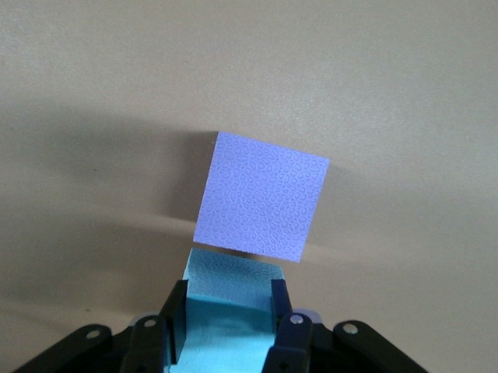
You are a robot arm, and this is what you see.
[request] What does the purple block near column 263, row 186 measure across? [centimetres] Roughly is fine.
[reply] roughly 6 centimetres
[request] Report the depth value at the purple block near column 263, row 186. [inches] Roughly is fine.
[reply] The purple block near column 263, row 186 sits about 6 inches away.
